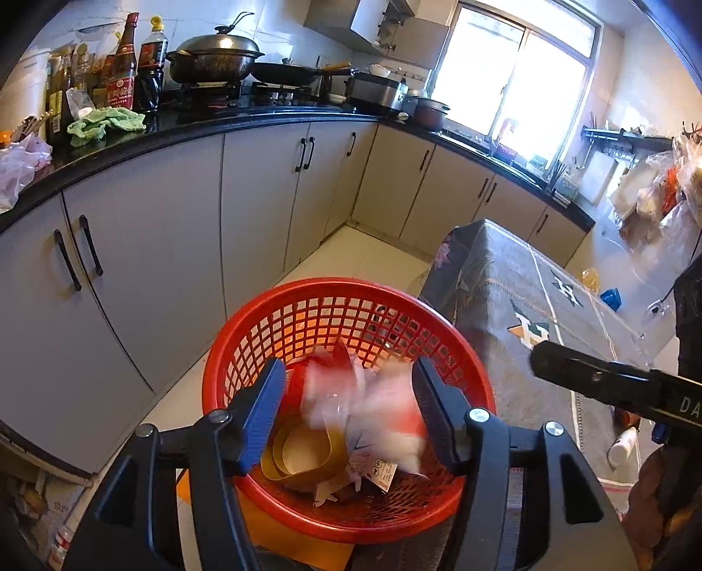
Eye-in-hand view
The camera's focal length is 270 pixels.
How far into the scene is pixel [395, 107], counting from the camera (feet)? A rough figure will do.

The depth is 4ft.

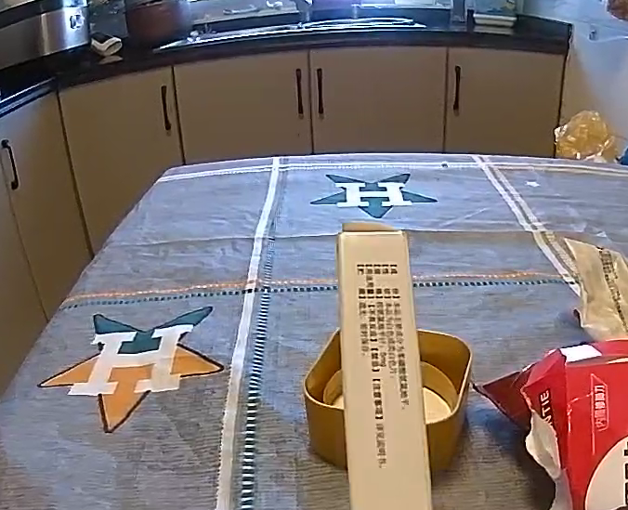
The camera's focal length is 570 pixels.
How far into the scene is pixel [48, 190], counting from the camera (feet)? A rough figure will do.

The depth is 5ft.

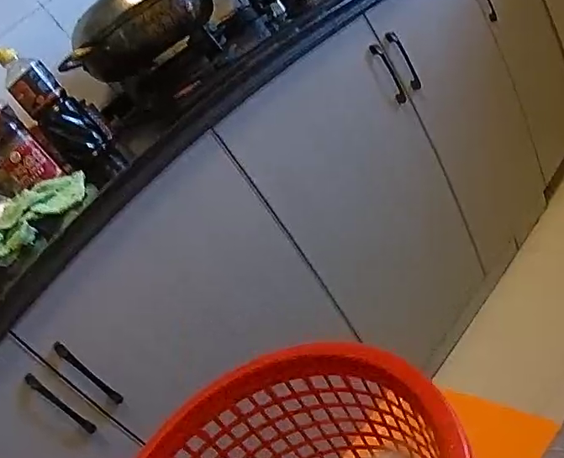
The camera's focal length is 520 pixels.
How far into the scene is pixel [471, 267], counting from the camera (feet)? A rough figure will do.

The depth is 4ft.

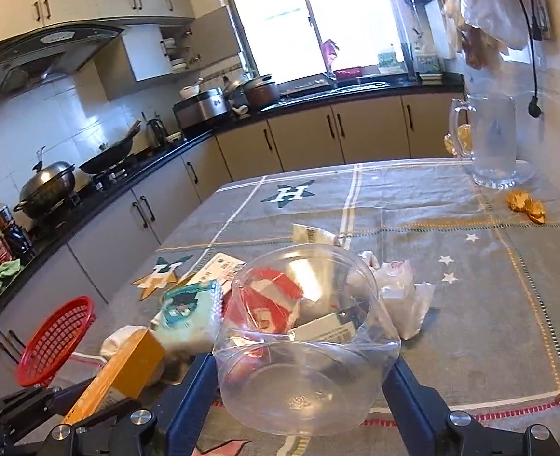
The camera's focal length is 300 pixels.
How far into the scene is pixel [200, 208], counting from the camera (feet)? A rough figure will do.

The depth is 2ft.

